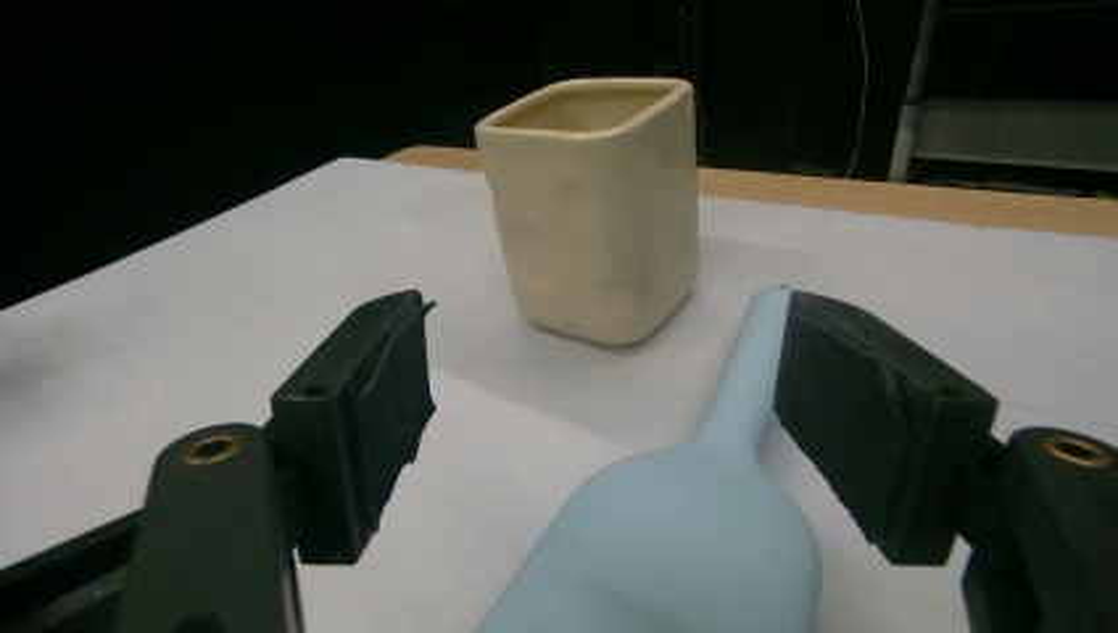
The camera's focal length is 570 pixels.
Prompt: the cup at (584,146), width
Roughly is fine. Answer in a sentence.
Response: To fit around the cup at (584,146), the fingers should spread 9 cm.

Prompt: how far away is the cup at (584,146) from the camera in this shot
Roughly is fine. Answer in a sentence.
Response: The z-distance from the camera to the cup at (584,146) is 22 cm.

